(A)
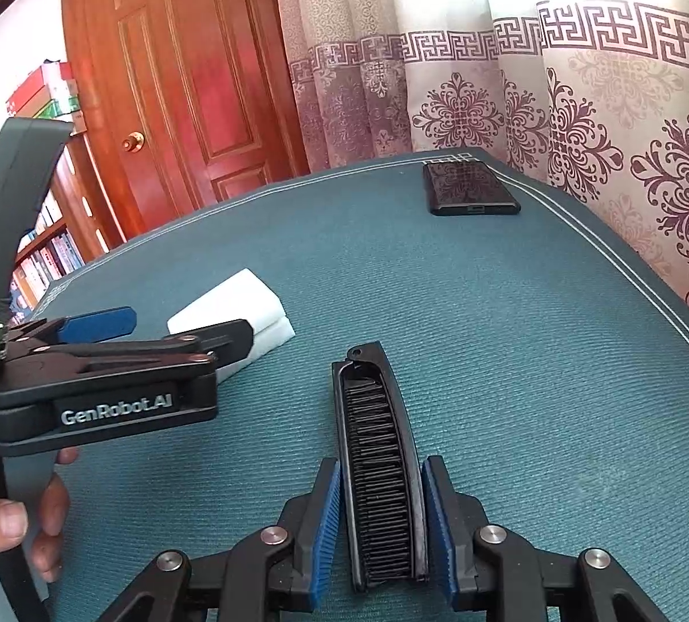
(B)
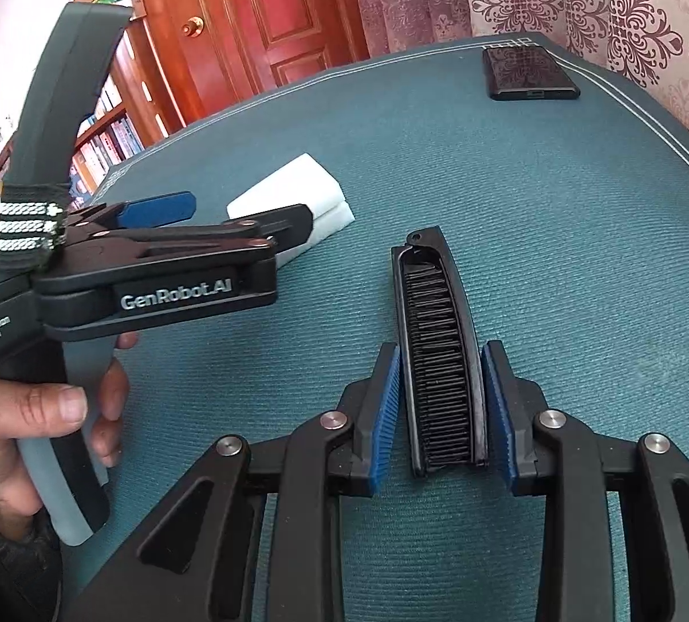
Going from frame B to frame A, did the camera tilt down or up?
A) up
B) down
A
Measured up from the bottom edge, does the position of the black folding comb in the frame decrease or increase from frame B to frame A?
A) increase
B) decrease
B
